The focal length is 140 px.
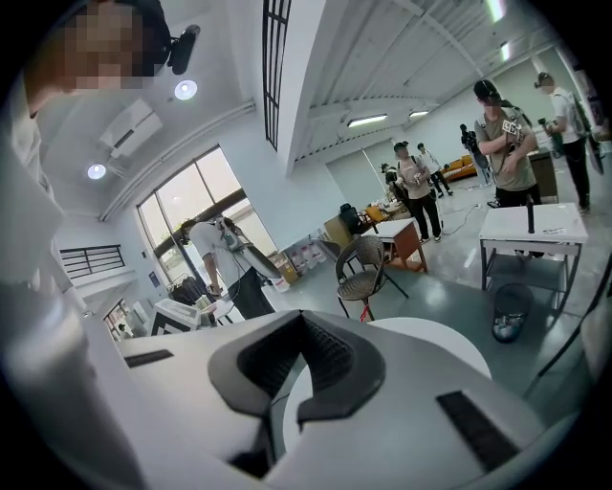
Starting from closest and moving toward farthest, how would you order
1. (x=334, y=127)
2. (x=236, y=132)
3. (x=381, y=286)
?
(x=381, y=286)
(x=334, y=127)
(x=236, y=132)

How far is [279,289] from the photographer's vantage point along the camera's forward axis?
3058 millimetres

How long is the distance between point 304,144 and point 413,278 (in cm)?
345.2

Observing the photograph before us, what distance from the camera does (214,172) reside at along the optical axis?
3.81 metres

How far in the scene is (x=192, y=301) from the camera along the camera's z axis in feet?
11.15

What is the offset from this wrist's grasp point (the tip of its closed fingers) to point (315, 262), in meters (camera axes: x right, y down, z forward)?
(0.280, 0.488, 3.477)

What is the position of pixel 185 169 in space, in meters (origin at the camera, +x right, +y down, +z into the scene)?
(-3.806, -2.295, 3.621)

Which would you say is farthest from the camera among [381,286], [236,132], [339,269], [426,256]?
[236,132]

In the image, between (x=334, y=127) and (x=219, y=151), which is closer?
(x=334, y=127)

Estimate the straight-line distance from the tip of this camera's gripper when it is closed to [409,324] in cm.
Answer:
46.5

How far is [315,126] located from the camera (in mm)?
2518

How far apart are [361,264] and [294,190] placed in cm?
321.0

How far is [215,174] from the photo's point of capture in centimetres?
381.2

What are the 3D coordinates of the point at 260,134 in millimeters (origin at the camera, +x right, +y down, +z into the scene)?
(-1323, -3240, 3727)

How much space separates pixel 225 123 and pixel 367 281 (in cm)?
549.1

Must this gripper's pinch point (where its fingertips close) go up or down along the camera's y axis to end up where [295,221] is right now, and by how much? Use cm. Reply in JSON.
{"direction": "up", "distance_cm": 59.5}

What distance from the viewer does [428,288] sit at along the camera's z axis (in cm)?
107.0

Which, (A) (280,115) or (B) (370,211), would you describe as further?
(B) (370,211)

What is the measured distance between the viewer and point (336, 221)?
4.05 meters

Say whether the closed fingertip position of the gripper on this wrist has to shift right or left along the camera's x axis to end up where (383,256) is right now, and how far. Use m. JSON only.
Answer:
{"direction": "right", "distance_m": 0.569}

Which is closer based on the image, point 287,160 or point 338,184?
point 287,160

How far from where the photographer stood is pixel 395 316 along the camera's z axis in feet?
3.43

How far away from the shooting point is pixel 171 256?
3608 millimetres

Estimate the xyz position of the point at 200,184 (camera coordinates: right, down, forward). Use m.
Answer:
(-3.195, -1.751, 3.738)

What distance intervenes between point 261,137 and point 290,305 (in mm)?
4591

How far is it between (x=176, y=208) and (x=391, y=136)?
308.05 inches

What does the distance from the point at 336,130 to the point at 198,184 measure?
13.918 feet
